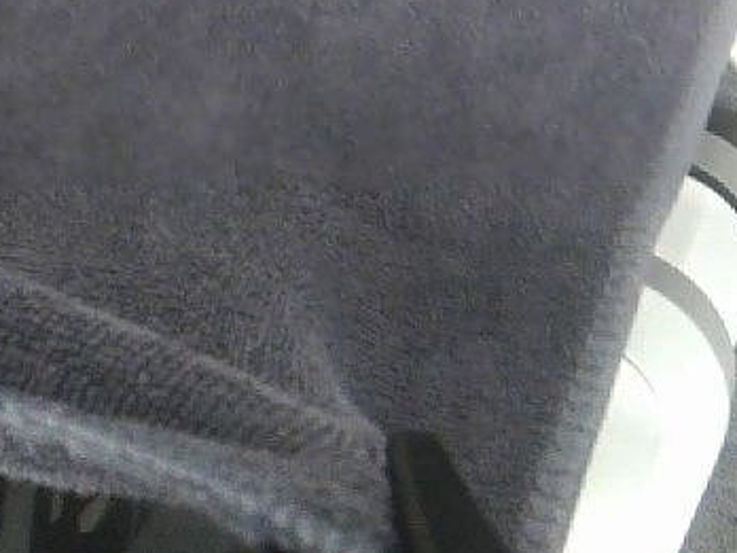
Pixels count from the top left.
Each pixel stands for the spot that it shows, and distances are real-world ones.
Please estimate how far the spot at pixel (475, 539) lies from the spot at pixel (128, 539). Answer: About 0.336 m
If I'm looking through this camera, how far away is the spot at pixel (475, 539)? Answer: About 0.093 m
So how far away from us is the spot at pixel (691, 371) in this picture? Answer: About 0.476 m
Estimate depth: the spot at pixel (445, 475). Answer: About 0.106 m
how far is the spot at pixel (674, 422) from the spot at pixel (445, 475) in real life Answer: About 0.401 m
